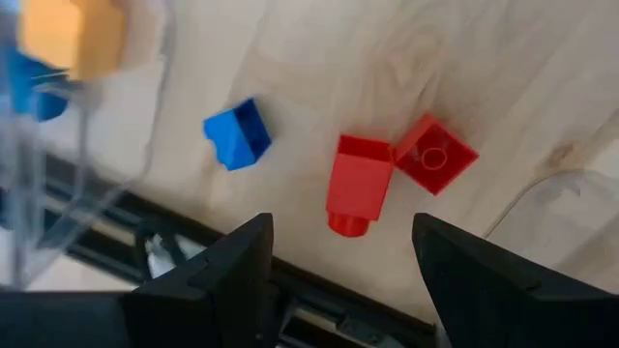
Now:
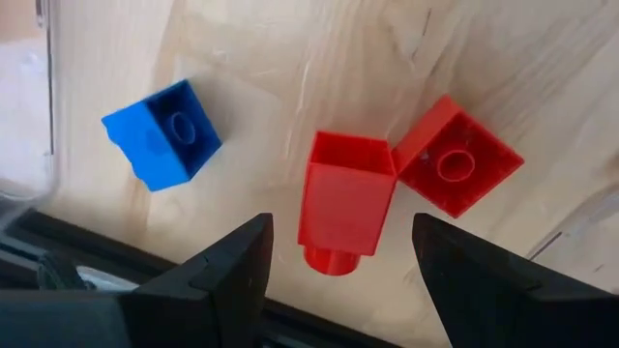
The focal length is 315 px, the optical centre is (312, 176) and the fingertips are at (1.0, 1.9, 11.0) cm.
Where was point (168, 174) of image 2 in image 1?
[243, 158]
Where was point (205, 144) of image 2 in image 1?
[262, 141]
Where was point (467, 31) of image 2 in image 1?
[442, 70]
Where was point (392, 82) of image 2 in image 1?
[392, 102]
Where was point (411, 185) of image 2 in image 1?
[404, 171]
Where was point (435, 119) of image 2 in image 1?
[419, 127]
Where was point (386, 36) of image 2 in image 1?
[388, 72]
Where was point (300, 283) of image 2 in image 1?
[320, 253]
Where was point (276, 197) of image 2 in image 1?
[308, 182]
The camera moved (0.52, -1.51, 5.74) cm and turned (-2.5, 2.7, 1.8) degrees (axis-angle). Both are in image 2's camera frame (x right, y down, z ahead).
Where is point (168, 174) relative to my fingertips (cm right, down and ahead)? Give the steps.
Match in image 1: (243, 158)
Lens distortion: small
Corrected for the turn = (243, 158) rotated by (2.5, -2.7, -1.8) degrees = (226, 146)
Parallax in x = 226 − 168 = 58 px
Pixels from centre = 226 − 312 = -86 px
Depth = (focal length × move right − pixels from centre × move ahead) / parallax = (315 × 0.52 − (-86) × 5.74) / 58 = (163.8 − (-493.64)) / 58 = 657.44 / 58 = 11.3 cm
Right of the camera = (x − centre x) × depth / focal length = (168 − 312) × 11.3 / 315 = -5.2 cm
Down from the camera = (y − centre y) × depth / focal length = (174 − 176) × 11.3 / 315 = -0.1 cm
From the fingertips = (right, down, depth) − fingertips = (-5.2, -0.1, 11.3) − (1.0, 1.9, 11.0) = (-6.2, -2.0, 0.3) cm
Between the fingers? no
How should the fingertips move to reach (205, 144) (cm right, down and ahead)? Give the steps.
Match in image 1: (262, 141)
Lens distortion: small
Corrected for the turn = (262, 141) rotated by (2.5, -2.7, -1.8) degrees = (245, 128)
Parallax in x = 245 − 205 = 40 px
Pixels from centre = 245 − 312 = -67 px
Depth = (focal length × move right − pixels from centre × move ahead) / parallax = (315 × 0.52 − (-67) × 5.74) / 40 = (163.8 − (-384.58)) / 40 = 548.38 / 40 = 13.7 cm
Right of the camera = (x − centre x) × depth / focal length = (205 − 312) × 13.7 / 315 = -4.7 cm
Down from the camera = (y − centre y) × depth / focal length = (144 − 176) × 13.7 / 315 = -1.4 cm
From the fingertips = (right, down, depth) − fingertips = (-4.7, -1.4, 13.7) − (1.0, 1.9, 11.0) = (-5.7, -3.3, 2.7) cm
Between the fingers? no
